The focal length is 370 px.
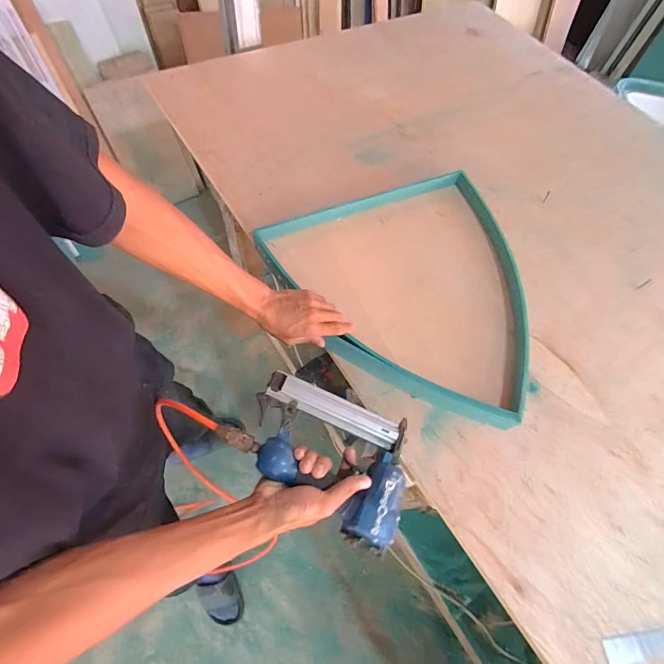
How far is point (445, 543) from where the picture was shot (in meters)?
1.01

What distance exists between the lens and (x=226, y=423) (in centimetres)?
135.8

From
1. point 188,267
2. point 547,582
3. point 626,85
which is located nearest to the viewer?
point 188,267

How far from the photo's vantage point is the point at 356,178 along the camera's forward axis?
847 millimetres

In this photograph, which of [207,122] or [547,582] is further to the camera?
[207,122]

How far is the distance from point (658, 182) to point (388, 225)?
29.43 inches

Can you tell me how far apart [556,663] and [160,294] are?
1636 millimetres

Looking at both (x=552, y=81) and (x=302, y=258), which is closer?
(x=302, y=258)

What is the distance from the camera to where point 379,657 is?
1072mm

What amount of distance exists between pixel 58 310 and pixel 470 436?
55.4 centimetres

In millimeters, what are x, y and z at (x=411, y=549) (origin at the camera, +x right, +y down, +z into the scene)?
(220, 600, 1022)

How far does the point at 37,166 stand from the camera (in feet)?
0.79

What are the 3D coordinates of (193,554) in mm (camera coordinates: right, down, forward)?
(-142, 227, 378)

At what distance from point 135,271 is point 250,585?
1.28 m

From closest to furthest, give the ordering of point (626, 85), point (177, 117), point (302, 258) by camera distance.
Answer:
point (302, 258) → point (177, 117) → point (626, 85)

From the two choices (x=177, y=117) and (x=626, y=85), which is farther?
(x=626, y=85)

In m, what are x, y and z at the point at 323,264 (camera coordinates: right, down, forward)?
(-0.015, -0.128, 0.706)

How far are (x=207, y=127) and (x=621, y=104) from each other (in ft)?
3.71

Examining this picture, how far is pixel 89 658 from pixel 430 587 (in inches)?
37.39

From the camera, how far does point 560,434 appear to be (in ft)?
1.98

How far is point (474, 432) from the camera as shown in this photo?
0.59 meters

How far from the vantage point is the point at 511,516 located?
539 millimetres

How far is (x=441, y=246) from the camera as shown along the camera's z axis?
743 millimetres
